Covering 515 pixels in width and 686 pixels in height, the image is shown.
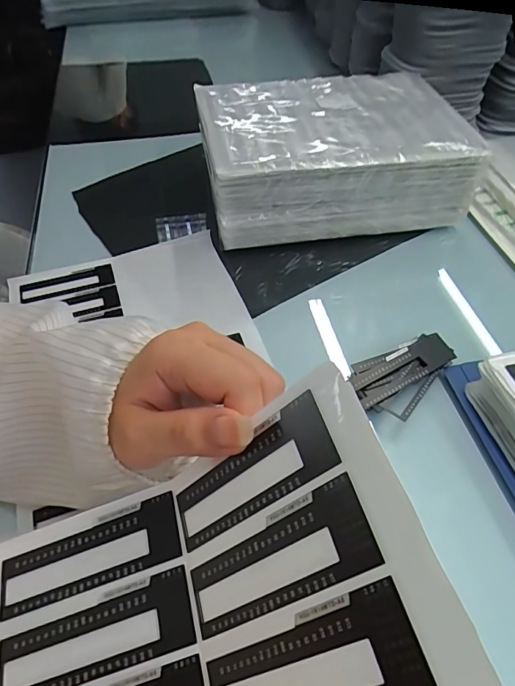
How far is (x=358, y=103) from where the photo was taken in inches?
18.65

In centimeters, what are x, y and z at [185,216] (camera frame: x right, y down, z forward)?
(-12.5, -21.9, 77.0)

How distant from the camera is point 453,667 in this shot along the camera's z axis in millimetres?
114

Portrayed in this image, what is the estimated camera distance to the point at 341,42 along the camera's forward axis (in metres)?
0.73

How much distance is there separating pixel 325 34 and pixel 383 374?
69.4 centimetres

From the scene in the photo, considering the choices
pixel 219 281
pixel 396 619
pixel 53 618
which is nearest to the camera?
pixel 396 619

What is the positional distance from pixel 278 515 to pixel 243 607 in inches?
1.44

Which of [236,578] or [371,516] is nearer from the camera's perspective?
[371,516]

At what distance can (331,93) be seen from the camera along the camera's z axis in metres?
0.48

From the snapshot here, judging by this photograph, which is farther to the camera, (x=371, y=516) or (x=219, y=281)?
(x=219, y=281)

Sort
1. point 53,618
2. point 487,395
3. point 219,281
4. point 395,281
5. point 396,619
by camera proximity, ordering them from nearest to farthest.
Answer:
point 396,619 → point 53,618 → point 487,395 → point 219,281 → point 395,281

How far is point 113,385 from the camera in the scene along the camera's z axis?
21.0 cm

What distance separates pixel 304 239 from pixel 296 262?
1.11 inches

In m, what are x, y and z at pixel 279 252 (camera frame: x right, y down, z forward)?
(0.023, -0.097, 0.474)

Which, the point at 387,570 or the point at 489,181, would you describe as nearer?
the point at 387,570

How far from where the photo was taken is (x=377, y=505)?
0.14m

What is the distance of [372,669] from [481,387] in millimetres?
269

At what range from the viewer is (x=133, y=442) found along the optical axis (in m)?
0.20

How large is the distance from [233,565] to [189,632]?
34 mm

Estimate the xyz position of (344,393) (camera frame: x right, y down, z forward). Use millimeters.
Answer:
(30, 18, 154)

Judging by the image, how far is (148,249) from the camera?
0.45 m

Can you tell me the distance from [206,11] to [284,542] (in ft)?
4.28

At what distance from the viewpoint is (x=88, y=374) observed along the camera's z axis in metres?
0.21
